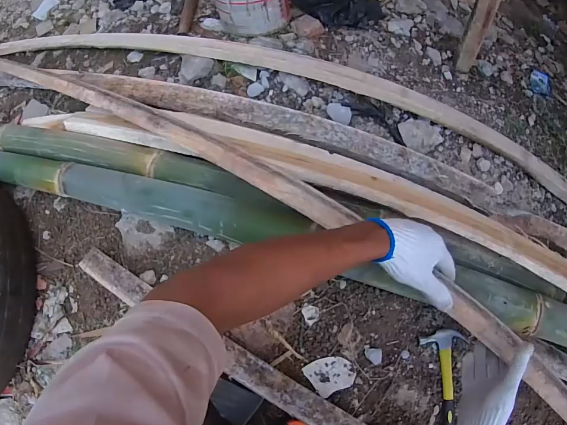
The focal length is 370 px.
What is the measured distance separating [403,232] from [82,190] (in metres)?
0.530

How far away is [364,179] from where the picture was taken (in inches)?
22.34

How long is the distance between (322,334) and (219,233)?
0.247 meters

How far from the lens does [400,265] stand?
0.425m

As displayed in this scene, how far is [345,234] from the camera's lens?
0.382 metres

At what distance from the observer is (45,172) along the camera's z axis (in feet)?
1.964

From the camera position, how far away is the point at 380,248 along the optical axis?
1.321 feet

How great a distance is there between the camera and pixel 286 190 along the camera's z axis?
509mm

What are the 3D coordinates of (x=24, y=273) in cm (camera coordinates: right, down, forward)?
(-48.6, 10.8, 56.2)

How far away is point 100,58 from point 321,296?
0.785 m

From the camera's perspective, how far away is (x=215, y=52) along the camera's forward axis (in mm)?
751

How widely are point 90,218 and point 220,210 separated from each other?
30.5cm

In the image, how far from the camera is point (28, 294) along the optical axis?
22.48 inches

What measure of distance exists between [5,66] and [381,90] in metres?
0.877

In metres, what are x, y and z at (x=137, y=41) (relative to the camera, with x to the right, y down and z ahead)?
(-0.318, -0.422, 0.757)

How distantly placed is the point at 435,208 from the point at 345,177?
0.153 m

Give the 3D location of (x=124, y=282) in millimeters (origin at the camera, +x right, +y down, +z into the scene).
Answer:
(-277, 121, 592)

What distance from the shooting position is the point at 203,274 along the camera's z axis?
0.298 meters

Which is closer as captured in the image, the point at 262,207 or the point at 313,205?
the point at 313,205
